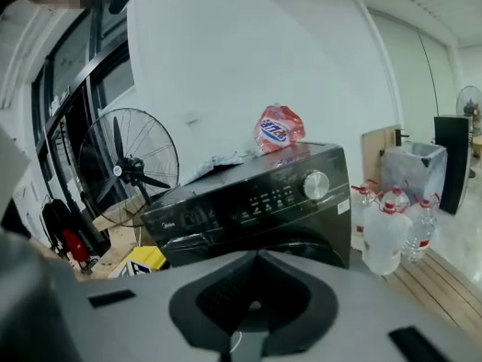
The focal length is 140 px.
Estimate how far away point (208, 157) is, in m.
1.041
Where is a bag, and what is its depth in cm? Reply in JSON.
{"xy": [276, 128], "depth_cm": 54.2}
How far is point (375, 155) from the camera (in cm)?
112.6
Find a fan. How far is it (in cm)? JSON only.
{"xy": [128, 164], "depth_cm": 70.7}
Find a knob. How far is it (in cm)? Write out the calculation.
Location: (315, 184)
Endpoints: (305, 195), (326, 175)
Size in the image = √((326 − 305)² + (195 − 175)²) = 29 px
True size ≈ 6.5 cm
Depth = focal length × true size / size in the image = 140 × 6.5 / 29 = 31.4 cm
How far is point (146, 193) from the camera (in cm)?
87.6
